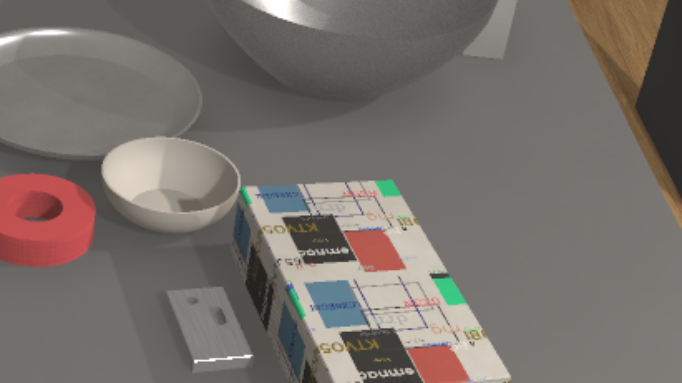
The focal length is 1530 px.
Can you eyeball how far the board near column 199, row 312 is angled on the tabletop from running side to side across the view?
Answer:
roughly 71°
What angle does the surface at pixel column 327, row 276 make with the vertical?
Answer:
roughly 90°
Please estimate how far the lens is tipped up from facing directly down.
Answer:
roughly 57°
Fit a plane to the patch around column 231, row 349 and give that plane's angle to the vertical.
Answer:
roughly 89°
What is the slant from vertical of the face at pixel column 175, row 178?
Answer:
roughly 50°
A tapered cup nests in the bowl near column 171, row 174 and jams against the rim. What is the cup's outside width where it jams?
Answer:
roughly 0.08 metres
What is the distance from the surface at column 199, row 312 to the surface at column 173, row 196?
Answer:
roughly 0.13 metres
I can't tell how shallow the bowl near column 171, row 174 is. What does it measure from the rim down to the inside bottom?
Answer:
roughly 0.03 metres
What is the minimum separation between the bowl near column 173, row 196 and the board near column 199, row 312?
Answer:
roughly 0.05 metres
